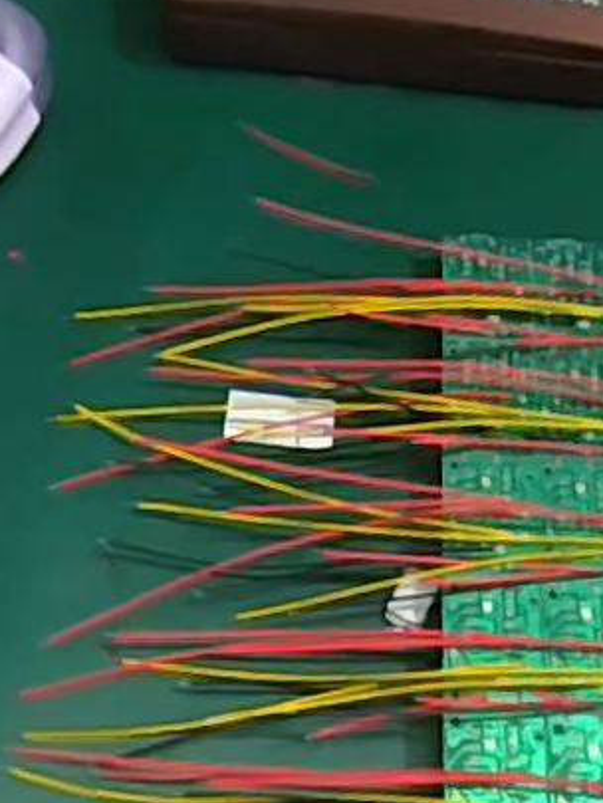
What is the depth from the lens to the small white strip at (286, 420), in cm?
33.3
